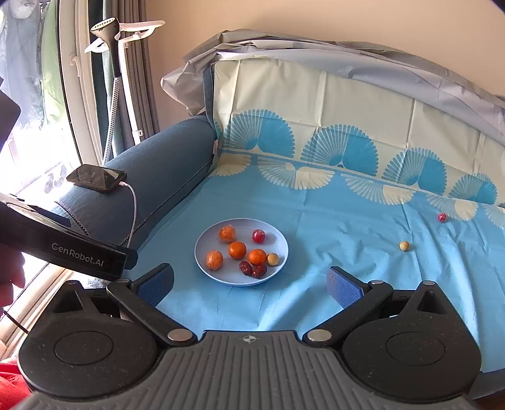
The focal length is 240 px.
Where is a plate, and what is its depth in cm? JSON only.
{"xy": [230, 275], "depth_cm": 45.3}
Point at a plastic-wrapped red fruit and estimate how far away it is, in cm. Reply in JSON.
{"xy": [244, 266], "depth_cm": 45.4}
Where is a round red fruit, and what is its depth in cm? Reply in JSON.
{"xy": [258, 235], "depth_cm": 52.3}
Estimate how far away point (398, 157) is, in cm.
68.1
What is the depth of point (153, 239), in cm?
50.8
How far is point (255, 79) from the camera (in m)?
0.73
